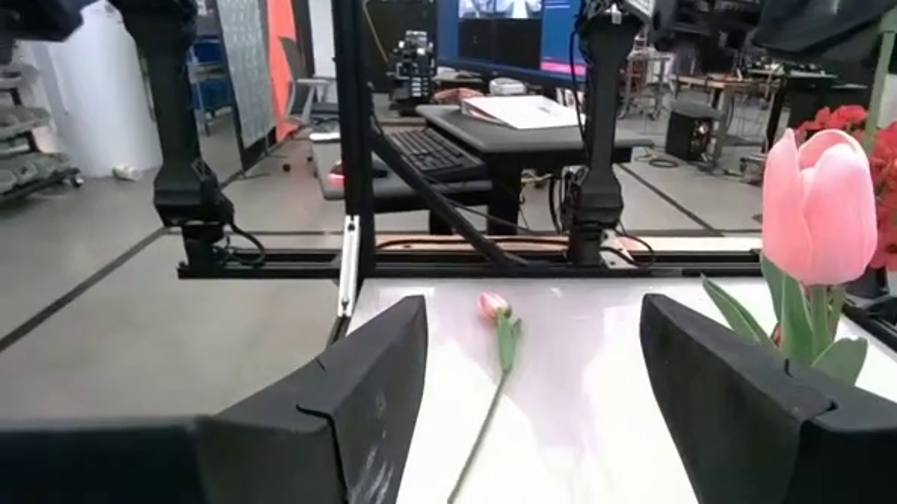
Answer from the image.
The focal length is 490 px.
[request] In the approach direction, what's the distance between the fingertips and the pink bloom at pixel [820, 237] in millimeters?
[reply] 36
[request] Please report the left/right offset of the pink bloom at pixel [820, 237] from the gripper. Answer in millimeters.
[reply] right: 86
